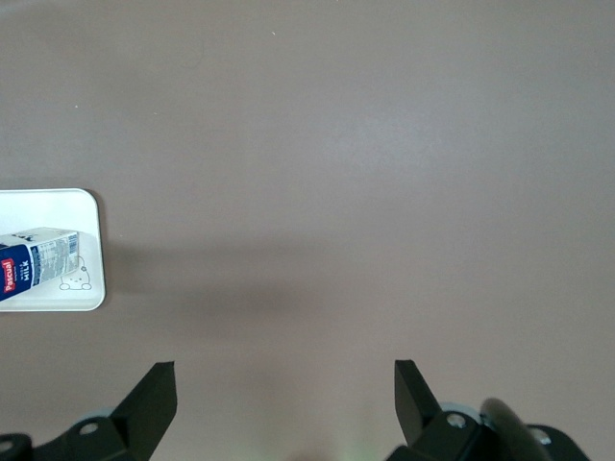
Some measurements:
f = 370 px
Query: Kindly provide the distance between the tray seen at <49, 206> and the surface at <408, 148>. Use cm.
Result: 63.4
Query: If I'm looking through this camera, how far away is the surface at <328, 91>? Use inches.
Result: 24.0
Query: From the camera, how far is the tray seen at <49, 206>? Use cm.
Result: 65.3
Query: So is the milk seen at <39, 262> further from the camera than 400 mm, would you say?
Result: Yes.
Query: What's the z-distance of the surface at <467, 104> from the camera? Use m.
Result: 0.602
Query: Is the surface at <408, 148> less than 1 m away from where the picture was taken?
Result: Yes.
